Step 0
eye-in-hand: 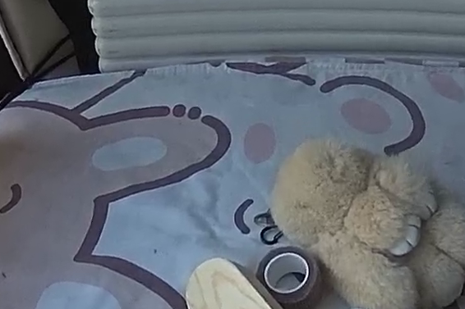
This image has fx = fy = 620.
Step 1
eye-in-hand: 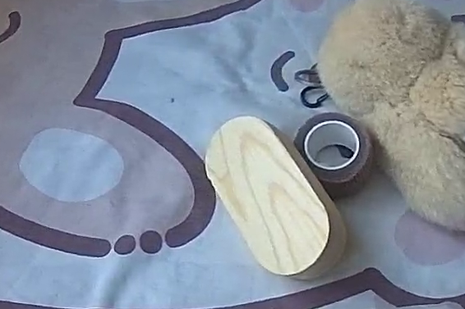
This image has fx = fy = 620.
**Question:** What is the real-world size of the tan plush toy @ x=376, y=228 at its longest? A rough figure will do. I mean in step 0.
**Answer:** 15 centimetres

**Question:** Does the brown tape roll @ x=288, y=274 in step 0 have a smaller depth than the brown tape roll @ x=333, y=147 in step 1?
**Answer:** no

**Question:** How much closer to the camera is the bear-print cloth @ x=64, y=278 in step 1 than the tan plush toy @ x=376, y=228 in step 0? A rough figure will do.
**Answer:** 6 centimetres

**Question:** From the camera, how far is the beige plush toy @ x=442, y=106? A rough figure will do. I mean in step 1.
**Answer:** 29 centimetres

